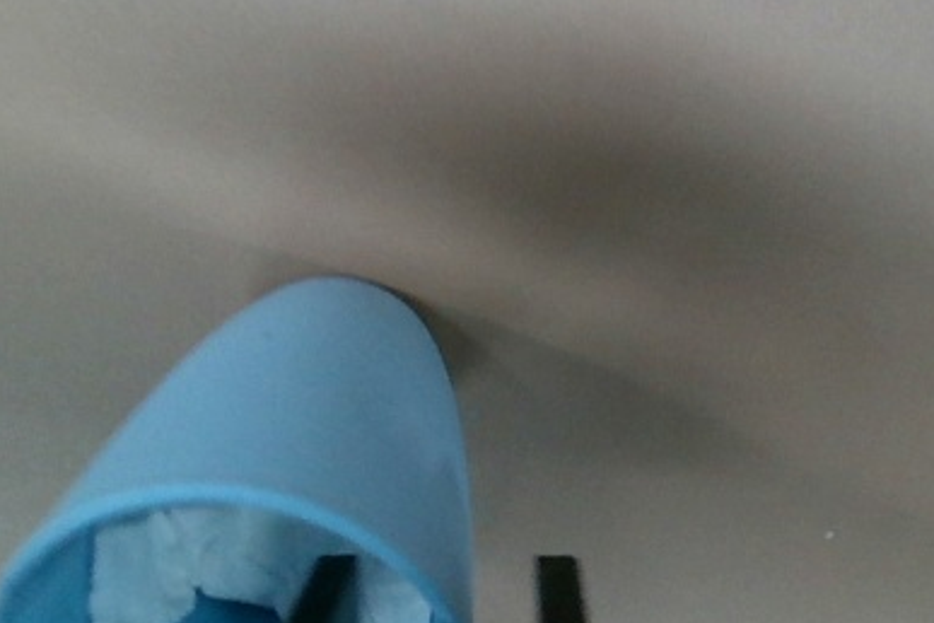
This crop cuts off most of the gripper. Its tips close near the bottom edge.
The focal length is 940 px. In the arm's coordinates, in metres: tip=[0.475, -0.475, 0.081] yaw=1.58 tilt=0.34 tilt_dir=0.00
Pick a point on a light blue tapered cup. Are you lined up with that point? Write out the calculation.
Light blue tapered cup: pixel (310, 414)
Going straight down, the gripper lands at: (443, 610)
Offset right in the picture ≈ -0.022 m
Offset up in the picture ≈ 0.034 m
Picture right, in the arm's axes = (cos(yaw), sin(yaw)) = (cos(1.58), sin(1.58)) = (-0.009, 1.000)
Picture up, in the arm's axes = (-sin(yaw), cos(yaw)) = (-1.000, -0.009)
Move = offset right × picture right + offset up × picture up = -0.022 × (-0.009, 1.000) + 0.034 × (-1.000, -0.009) = (-0.034, -0.022) m
Goal = tip + move = (0.475, -0.475) + (-0.034, -0.022) = (0.441, -0.497) m
Distance to move = √((-0.034)² + (-0.022)²) = 0.040 m
Lined up (within 0.02 m)? 0.040 ≥ 0.02, so no
